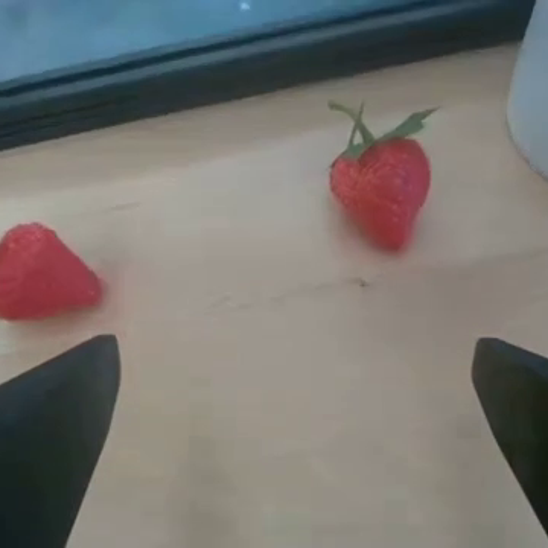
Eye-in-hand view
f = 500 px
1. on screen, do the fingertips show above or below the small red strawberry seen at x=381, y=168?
below
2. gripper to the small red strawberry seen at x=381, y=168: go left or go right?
right
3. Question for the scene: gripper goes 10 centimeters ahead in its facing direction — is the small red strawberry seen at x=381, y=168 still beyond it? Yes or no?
no
